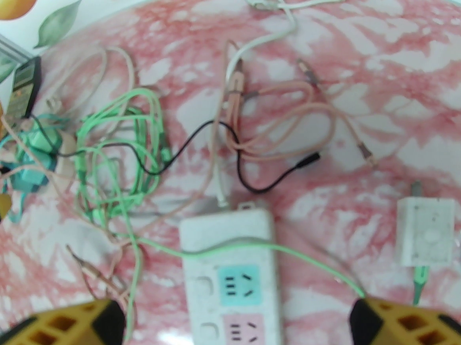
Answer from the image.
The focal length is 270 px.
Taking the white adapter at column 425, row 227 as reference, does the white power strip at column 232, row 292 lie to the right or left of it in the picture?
Left
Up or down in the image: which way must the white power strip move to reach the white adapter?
Up
